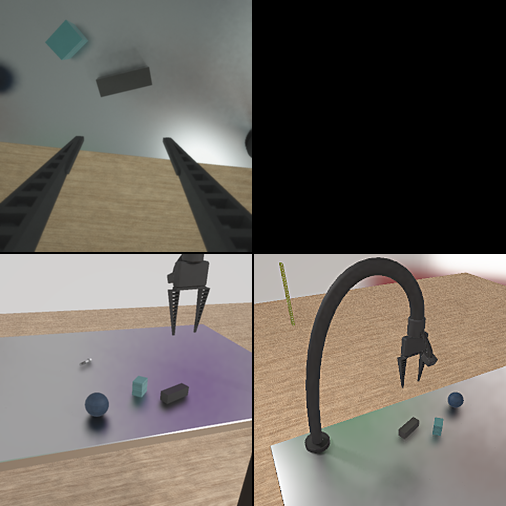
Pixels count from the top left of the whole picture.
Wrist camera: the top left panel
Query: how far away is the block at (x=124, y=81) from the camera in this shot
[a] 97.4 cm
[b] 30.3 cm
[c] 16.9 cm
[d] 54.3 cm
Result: b
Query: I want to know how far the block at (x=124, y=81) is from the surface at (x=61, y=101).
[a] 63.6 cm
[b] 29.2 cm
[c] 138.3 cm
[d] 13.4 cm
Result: d
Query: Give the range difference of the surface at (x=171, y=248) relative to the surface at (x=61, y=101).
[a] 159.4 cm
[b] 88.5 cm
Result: a
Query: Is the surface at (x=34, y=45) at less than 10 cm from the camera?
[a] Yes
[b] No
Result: b
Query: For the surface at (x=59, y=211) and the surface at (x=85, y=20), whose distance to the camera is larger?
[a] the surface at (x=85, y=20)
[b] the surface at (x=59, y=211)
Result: b
